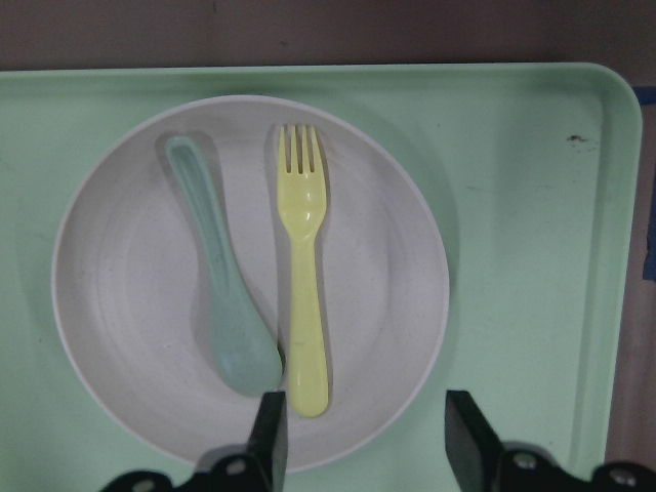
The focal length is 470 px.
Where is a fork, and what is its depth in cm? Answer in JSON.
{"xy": [301, 181], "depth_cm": 24.3}
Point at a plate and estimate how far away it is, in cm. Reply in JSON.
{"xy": [128, 274], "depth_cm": 24.9}
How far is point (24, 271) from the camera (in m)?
0.25
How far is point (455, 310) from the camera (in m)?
0.27
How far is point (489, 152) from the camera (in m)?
0.25
